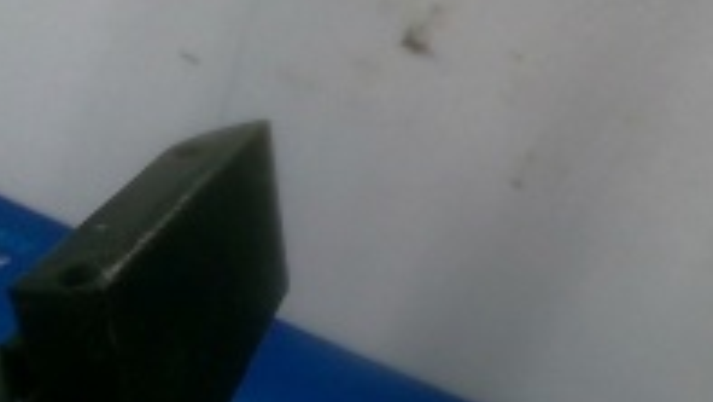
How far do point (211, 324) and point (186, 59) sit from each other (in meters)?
0.13

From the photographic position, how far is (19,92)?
22.1 cm

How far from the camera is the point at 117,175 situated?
221mm

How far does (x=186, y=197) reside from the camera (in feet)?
0.28

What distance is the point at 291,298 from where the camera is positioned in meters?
0.22

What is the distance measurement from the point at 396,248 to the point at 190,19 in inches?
3.01

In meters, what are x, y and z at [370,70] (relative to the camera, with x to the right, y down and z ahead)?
(0.004, -0.032, 0.194)

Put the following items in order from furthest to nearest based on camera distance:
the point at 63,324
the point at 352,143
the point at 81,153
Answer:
1. the point at 81,153
2. the point at 352,143
3. the point at 63,324

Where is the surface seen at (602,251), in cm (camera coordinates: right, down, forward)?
(6.2, 1.3, 19.2)

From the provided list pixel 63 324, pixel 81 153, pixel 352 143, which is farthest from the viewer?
pixel 81 153

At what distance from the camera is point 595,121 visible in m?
0.18

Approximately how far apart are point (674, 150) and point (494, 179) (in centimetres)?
4.5

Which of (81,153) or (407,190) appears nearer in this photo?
(407,190)

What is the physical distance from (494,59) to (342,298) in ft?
0.25

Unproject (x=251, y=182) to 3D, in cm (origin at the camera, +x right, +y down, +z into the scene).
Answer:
(-1.2, -0.2, 10.1)

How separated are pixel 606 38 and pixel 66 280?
138 millimetres

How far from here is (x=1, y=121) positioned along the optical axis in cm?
22.5

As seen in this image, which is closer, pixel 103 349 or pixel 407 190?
pixel 103 349

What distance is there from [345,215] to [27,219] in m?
0.08

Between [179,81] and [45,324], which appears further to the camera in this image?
[179,81]

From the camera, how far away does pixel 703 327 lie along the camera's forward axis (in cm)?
19.1

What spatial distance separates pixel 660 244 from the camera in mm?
188

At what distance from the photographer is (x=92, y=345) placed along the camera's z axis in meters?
0.07
